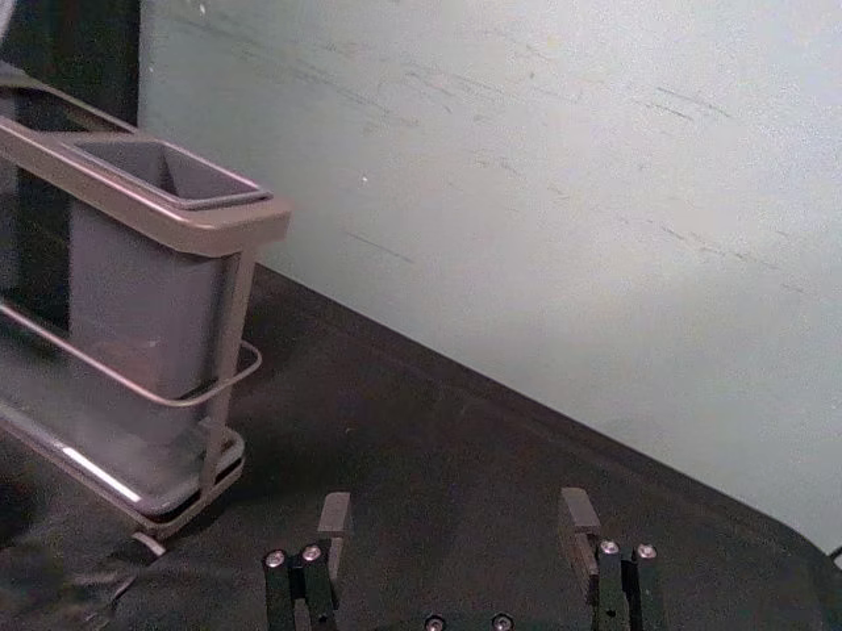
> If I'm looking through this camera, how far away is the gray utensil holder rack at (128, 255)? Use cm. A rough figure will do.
about 20 cm
